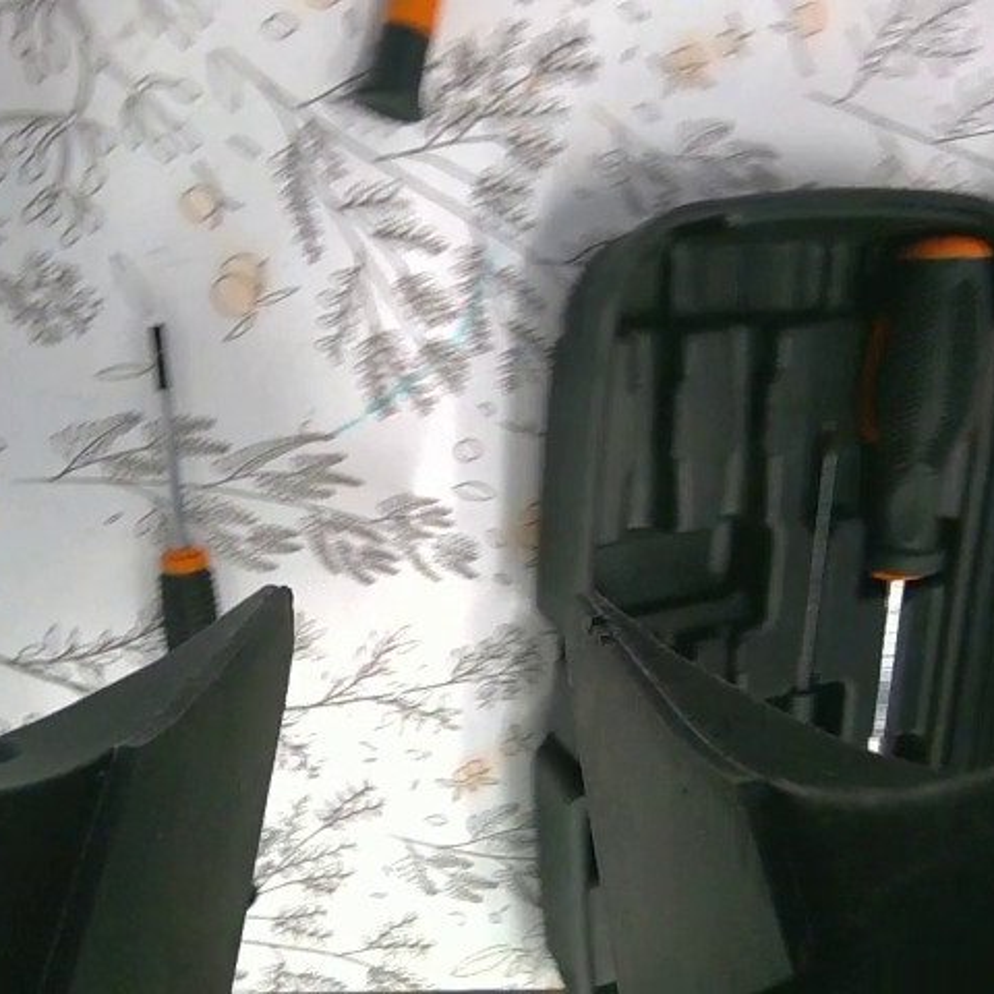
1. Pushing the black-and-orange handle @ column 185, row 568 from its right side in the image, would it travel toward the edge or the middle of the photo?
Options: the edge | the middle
the edge
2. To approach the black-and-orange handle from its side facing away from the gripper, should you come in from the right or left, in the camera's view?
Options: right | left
left
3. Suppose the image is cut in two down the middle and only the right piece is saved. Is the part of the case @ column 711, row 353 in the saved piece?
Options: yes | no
yes
